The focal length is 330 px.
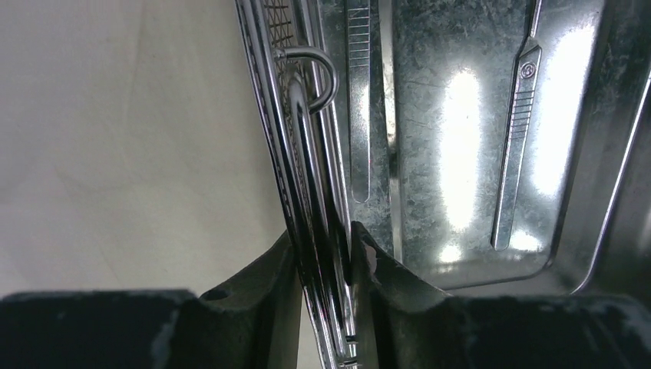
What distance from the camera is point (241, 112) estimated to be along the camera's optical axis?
0.154 m

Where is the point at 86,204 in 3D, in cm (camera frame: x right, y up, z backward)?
(-12.9, -1.0, -17.3)

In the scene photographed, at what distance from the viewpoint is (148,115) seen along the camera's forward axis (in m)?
0.153

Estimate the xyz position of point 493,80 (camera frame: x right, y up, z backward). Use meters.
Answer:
(0.075, 0.048, -0.151)

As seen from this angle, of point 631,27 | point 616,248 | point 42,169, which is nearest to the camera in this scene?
point 631,27

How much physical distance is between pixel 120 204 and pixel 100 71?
0.068 meters

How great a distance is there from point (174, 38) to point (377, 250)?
4.72 inches

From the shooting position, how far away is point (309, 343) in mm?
228

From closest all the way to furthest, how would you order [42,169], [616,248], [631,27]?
[631,27] → [42,169] → [616,248]

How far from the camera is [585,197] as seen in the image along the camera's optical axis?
0.180 metres

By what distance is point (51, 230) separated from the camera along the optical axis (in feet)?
0.589

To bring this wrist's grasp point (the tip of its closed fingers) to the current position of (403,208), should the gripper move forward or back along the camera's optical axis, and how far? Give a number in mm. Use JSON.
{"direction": "forward", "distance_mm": 30}

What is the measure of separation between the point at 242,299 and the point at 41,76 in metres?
0.150

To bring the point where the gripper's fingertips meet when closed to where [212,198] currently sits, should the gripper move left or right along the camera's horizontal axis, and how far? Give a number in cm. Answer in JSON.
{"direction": "left", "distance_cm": 6.0}

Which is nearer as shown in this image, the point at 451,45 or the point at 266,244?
the point at 451,45

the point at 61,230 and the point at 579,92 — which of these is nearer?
the point at 579,92

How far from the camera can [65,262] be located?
190mm

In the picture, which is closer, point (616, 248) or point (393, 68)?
point (393, 68)

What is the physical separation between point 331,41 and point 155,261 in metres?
0.156

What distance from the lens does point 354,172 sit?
0.550 feet

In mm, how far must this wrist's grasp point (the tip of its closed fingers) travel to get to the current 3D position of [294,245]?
44

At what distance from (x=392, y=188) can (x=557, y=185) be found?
9.1 centimetres

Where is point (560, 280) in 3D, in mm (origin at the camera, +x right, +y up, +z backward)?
(140, -58, -200)

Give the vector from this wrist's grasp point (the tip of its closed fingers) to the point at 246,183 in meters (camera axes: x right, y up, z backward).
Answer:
(-0.042, 0.020, -0.022)

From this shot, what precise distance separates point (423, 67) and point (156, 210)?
152mm

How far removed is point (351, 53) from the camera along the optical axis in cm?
14.1

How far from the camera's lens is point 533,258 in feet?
0.650
